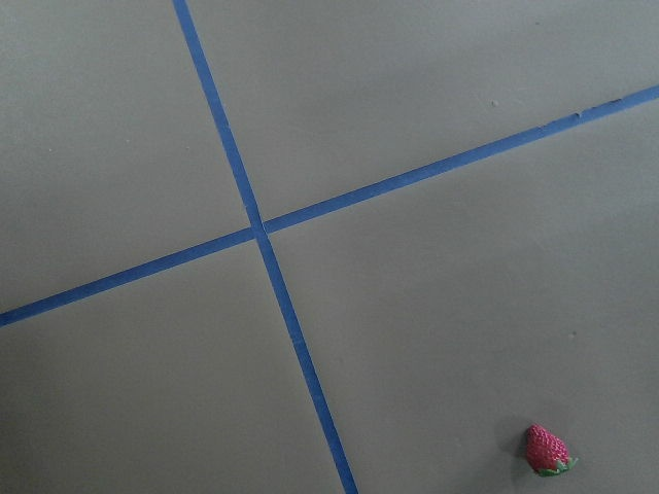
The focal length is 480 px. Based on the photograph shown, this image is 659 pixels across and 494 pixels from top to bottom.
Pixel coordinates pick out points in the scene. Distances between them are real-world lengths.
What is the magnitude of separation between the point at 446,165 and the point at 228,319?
0.689ft

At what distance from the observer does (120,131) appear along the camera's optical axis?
0.376m

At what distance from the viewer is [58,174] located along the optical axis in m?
0.376

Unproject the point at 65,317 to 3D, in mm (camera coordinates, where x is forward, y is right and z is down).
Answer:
(376, -208, 53)

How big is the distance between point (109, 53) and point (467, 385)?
0.385 m

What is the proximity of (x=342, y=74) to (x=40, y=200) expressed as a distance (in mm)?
257

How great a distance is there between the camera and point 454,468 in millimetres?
377

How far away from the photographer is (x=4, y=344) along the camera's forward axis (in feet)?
1.232

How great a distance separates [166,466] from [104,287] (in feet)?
0.488

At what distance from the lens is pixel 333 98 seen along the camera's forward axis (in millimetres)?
377

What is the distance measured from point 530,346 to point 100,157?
1.211 feet

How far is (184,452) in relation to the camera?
37.6 centimetres

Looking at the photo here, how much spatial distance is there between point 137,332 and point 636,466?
40.9 centimetres

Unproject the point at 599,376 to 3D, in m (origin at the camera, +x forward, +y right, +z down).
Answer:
(0.377, 0.213, 0.100)

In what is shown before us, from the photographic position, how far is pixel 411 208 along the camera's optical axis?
14.82 inches

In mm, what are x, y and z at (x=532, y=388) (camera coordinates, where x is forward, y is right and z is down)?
(377, 159, 109)

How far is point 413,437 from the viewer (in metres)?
0.377

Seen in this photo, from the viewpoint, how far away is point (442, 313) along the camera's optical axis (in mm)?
376
